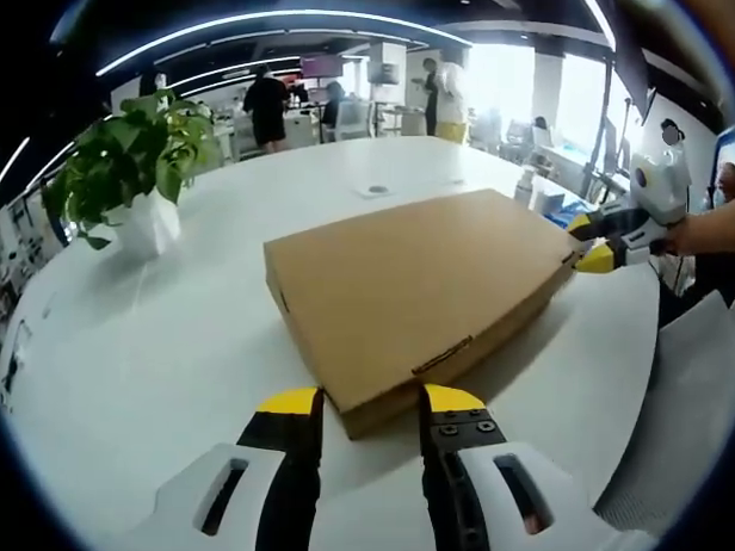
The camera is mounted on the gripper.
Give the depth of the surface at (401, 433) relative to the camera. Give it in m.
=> 0.165 m.
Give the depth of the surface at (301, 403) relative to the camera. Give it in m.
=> 0.093 m.
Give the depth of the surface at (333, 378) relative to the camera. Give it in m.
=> 0.107 m.
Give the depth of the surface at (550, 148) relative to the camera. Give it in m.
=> 1.739 m.
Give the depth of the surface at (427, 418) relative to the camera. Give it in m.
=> 0.084 m.
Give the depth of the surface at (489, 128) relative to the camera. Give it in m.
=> 3.266 m.
